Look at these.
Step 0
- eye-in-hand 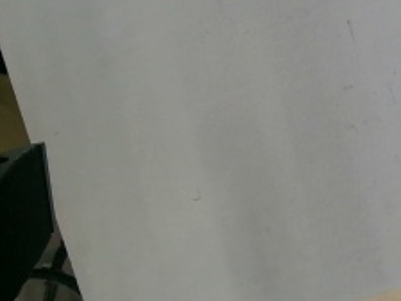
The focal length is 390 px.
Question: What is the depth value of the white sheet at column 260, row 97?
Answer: around 27.3 centimeters

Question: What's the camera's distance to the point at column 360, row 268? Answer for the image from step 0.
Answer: around 28.1 centimeters

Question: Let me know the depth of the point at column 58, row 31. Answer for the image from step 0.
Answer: around 27.0 centimeters

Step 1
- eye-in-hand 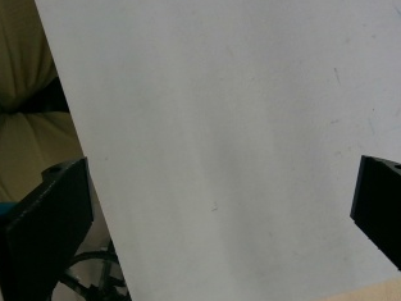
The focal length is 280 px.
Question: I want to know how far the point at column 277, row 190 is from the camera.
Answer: around 25.0 centimeters

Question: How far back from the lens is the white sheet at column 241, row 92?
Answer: around 25.0 centimeters

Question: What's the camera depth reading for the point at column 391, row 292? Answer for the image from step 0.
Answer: around 29.2 centimeters

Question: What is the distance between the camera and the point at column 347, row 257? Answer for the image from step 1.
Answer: around 24.8 centimeters

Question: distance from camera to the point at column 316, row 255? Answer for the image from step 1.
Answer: around 24.9 centimeters

